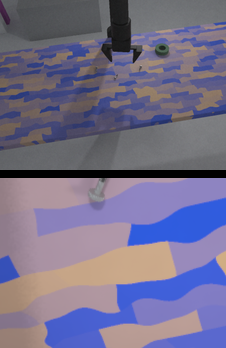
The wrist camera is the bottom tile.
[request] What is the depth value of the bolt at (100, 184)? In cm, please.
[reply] 17.9
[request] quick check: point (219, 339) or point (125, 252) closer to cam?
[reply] point (125, 252)
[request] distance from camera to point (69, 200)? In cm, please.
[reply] 19.4
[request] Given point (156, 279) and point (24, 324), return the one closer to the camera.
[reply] point (156, 279)
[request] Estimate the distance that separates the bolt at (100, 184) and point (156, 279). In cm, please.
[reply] 8.2
